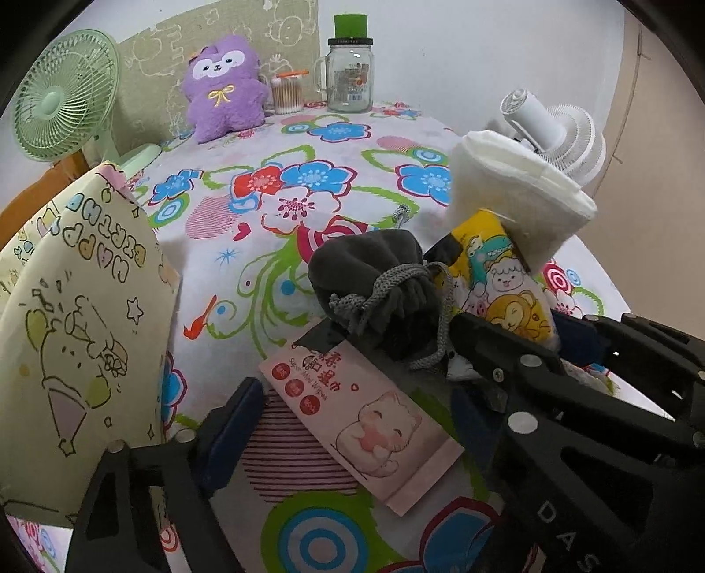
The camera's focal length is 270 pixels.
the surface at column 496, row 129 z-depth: 57.6cm
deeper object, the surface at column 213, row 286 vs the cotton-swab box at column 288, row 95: the cotton-swab box at column 288, row 95
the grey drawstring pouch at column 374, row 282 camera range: 10.8cm
